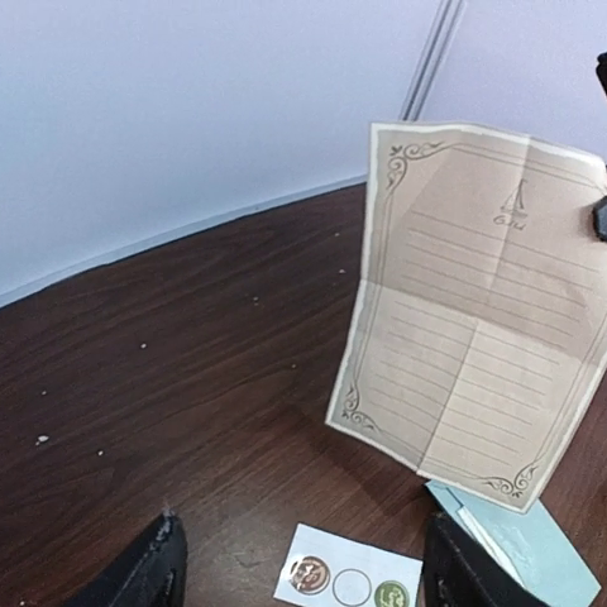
Q: How far are you from the pale teal envelope at pixel <551, 569>? Measure from the fingertips. Measure in m.
A: 0.394
